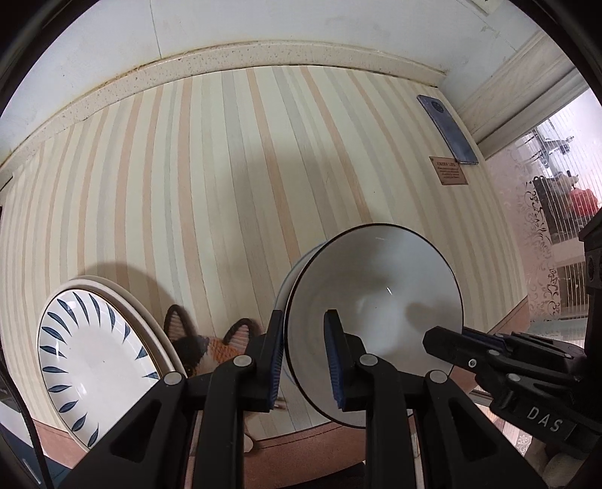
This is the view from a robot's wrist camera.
the cat-shaped mat at (210, 342) depth from viewpoint: 185 millimeters
the blue phone at (448, 130) distance from viewpoint: 307 millimeters
sensor-to-surface at (310, 210) distance: 229 millimeters
camera depth of the white bowl at (375, 300): 162 millimeters
range the white bowl at (375, 300) to the brown label at (448, 170): 269 millimeters
